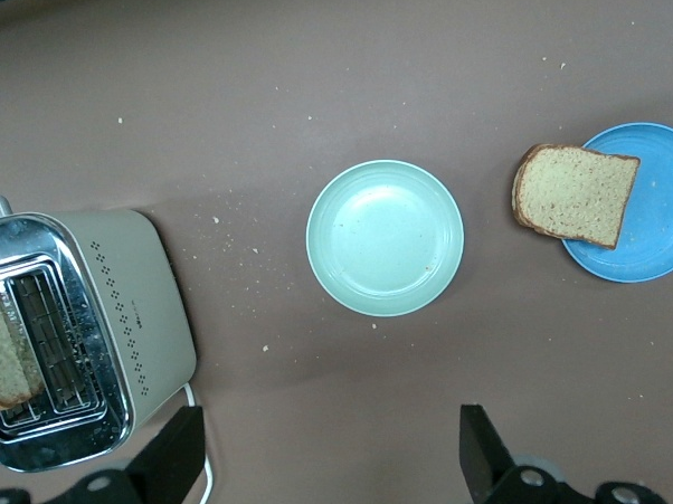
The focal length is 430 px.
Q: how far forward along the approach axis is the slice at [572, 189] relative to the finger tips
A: Around 0.354 meters to go.
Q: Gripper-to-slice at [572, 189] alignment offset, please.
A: Slide 0.259 meters right and 0.103 meters up.
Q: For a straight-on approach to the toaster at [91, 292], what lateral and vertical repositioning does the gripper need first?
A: About 0.245 meters left and 0.001 meters up.
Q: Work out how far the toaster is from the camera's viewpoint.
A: 0.405 meters, roughly.
